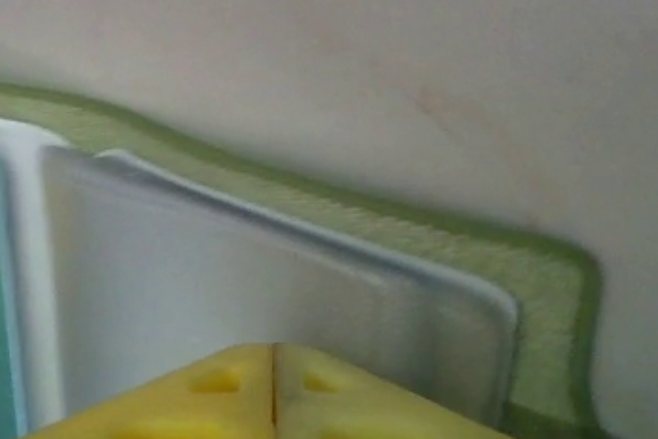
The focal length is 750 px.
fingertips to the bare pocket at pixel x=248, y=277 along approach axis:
19 millimeters
